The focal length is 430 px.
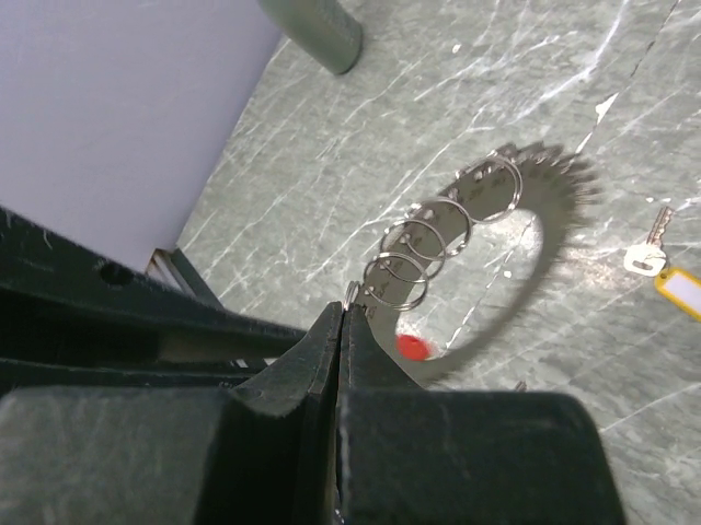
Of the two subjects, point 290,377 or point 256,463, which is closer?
point 256,463

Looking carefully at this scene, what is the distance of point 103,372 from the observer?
0.117 meters

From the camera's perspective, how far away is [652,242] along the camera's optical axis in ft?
1.055

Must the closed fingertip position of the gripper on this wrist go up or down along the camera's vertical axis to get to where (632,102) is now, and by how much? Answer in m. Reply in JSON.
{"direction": "up", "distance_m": 0.148}

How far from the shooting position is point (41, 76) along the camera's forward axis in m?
0.538

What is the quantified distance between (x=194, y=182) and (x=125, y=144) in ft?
0.410

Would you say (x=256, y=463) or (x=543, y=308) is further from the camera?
(x=543, y=308)

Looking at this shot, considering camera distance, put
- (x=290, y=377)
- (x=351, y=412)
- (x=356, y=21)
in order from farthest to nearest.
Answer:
(x=356, y=21) > (x=290, y=377) > (x=351, y=412)

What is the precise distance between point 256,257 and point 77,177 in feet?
0.962

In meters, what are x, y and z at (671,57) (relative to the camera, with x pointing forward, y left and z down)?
(0.338, -0.249, -0.161)

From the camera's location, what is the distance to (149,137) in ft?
2.152

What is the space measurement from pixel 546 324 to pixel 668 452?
0.380 feet

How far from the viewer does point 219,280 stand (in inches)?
25.29

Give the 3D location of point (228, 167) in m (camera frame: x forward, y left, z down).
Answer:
(0.688, 0.208, -0.148)

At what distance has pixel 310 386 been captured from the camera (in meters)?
0.079

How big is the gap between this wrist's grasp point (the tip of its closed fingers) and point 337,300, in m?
0.346

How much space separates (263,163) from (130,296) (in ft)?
1.755

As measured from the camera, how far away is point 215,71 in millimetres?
669

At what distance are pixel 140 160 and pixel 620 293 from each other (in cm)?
66.2

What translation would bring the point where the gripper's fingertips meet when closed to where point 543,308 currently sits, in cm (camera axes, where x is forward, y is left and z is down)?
(21.0, -16.0, 2.2)

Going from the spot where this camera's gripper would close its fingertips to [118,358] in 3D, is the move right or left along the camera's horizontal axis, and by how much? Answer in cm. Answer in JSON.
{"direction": "left", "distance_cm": 6.4}

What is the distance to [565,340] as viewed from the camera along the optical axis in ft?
1.128

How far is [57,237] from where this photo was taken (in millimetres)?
118

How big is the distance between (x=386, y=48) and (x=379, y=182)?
0.177 m

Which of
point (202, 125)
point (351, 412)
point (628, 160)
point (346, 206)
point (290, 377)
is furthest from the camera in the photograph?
point (202, 125)

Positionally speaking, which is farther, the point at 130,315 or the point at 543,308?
the point at 543,308

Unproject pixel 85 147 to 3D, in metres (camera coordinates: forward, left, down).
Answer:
(0.608, 0.388, -0.161)
